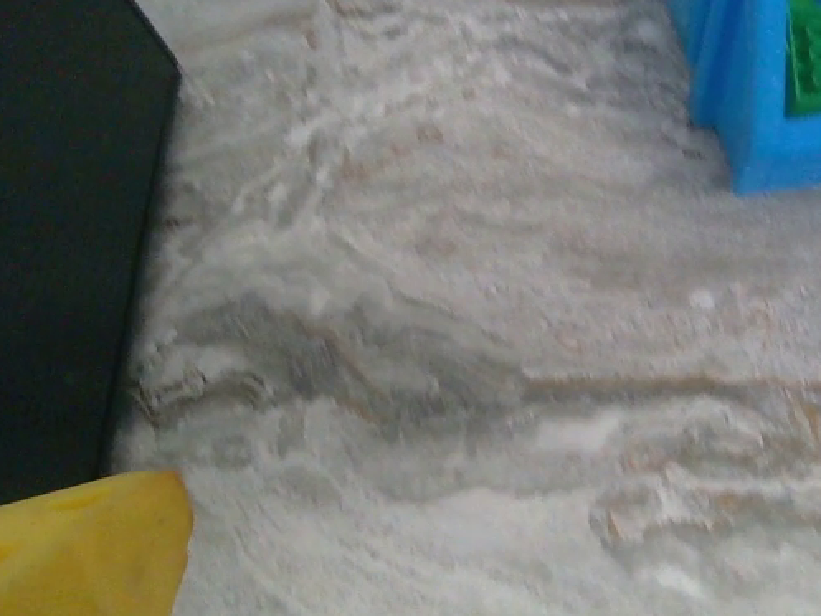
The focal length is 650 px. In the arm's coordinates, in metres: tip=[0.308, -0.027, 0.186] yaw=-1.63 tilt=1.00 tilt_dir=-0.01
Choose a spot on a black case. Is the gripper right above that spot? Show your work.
Black case: at (48, 227)
Spot straight below the gripper: (551, 597)
Gap right in the picture: about -0.188 m
Gap up in the picture: about 0.124 m
Picture right, in the arm's axes = (cos(yaw), sin(yaw)) = (cos(-1.63), sin(-1.63)) = (-0.059, -0.998)
Picture up, in the arm's axes = (-sin(yaw), cos(yaw)) = (0.998, -0.059)
Move = gap right * picture right + gap up * picture up = -0.188 * (-0.059, -0.998) + 0.124 * (0.998, -0.059) = (0.135, 0.180) m
New position = tip + move = (0.308, -0.027) + (0.135, 0.180) = (0.443, 0.153) m
Distance to move = sqrt(0.135^2 + 0.180^2) = 0.225 m
Lined up (within 0.02 m)? 0.225 >= 0.02, so no
